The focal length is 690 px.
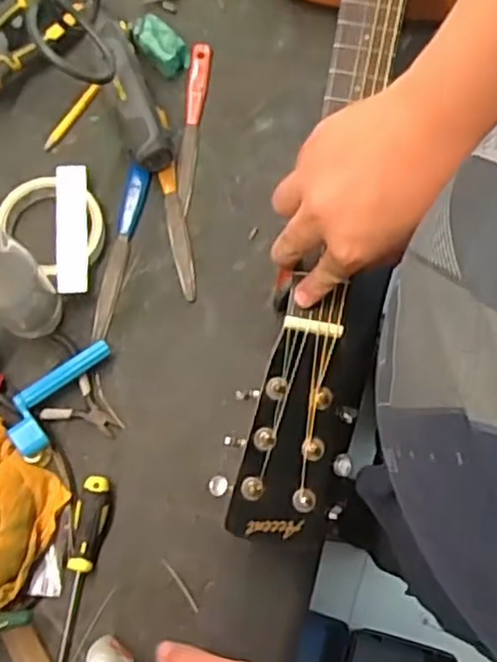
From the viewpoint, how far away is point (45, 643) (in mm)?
535

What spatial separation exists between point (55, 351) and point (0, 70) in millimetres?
270

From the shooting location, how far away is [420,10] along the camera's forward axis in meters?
0.678

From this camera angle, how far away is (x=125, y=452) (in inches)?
22.85

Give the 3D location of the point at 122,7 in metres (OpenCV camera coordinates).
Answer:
(-0.127, -0.325, 0.715)

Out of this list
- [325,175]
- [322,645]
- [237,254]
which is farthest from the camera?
[322,645]

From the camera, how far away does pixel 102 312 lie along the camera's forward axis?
2.014 ft

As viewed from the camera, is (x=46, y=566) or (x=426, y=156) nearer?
(x=426, y=156)

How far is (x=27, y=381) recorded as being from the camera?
58.9cm

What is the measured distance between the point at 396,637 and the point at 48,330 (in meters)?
0.887

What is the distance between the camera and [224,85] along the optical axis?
26.86 inches

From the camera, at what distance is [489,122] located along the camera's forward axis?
15.29 inches

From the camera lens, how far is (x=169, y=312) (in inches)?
24.16

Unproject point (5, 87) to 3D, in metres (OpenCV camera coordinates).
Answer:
(-0.231, -0.231, 0.668)

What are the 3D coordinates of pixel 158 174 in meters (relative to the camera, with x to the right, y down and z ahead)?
(-0.084, -0.145, 0.651)

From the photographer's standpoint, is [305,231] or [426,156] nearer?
[426,156]

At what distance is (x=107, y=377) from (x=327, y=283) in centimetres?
22.4

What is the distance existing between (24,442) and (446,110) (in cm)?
39.5

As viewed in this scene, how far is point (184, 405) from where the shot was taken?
1.941 ft

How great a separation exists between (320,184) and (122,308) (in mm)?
257

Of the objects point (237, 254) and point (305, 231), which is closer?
point (305, 231)

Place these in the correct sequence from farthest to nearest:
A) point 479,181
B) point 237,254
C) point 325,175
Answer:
point 237,254
point 325,175
point 479,181

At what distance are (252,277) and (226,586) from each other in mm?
268
